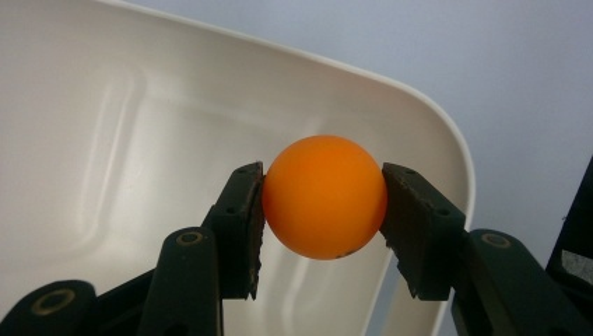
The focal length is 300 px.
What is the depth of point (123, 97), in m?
0.258
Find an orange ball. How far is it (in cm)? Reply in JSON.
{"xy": [323, 198], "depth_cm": 7.9}
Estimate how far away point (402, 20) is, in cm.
23.4
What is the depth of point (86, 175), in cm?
26.5
